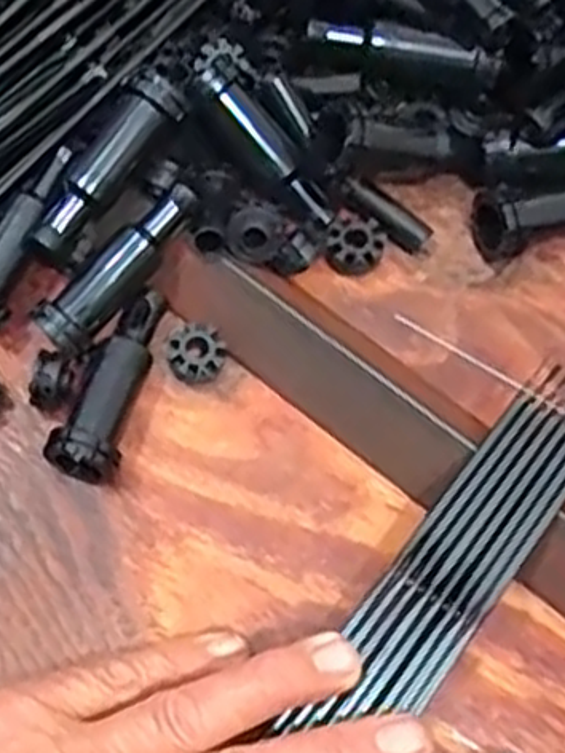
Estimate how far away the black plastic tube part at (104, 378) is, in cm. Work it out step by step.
Endpoints: (164, 300), (68, 475)
Physical size ≈ 6.4 cm
Size in pixels = √((164 - 68)² + (475 - 300)²) = 200 px
Focal length ≈ 1040 px
Depth = focal length · physical size / size in pixels = 1040 · 6.4 / 200 = 33.3 cm
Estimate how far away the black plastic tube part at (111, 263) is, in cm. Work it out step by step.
Endpoints: (49, 341), (196, 199)
Physical size ≈ 6.7 cm
Size in pixels = √((196 - 49)² + (341 - 199)²) = 204 px
Depth = focal length · physical size / size in pixels = 1040 · 6.7 / 204 = 34.2 cm
